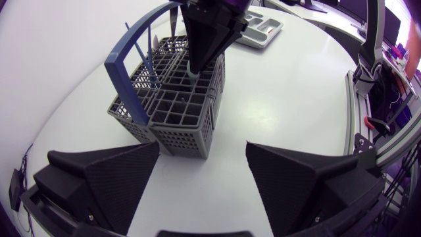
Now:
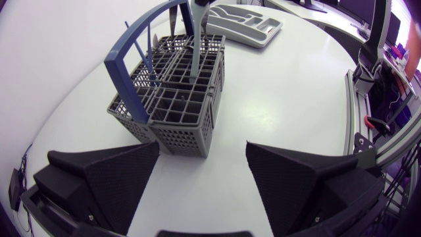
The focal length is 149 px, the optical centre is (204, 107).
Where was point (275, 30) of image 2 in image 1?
[276, 31]
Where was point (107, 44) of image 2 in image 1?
[108, 45]
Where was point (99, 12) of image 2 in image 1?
[100, 12]
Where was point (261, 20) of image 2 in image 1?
[261, 20]
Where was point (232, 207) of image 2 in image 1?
[232, 208]
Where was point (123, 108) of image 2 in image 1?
[124, 110]
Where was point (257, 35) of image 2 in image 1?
[258, 35]
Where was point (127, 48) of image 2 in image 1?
[128, 50]
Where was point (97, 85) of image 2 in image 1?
[97, 85]
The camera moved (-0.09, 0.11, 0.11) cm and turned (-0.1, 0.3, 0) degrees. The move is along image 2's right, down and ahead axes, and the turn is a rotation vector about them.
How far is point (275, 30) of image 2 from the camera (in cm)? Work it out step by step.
Match in image 1: (276, 31)
Lens distortion: too large to triangulate
Depth by eye ≈ 46.6 cm
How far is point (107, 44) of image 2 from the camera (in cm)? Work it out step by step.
Match in image 1: (108, 45)
Lens distortion: too large to triangulate
Depth by eye ≈ 52.7 cm
